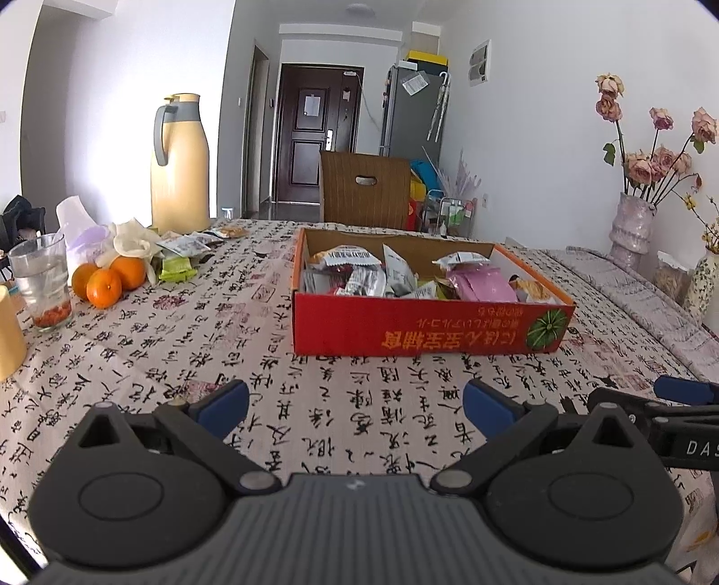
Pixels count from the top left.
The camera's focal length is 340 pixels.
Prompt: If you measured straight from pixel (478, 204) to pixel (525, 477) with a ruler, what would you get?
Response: About 2328 millimeters.

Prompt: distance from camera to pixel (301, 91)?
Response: About 4165 millimeters.

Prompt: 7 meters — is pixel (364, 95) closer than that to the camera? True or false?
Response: True.

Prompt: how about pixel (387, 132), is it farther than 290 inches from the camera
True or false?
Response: False.

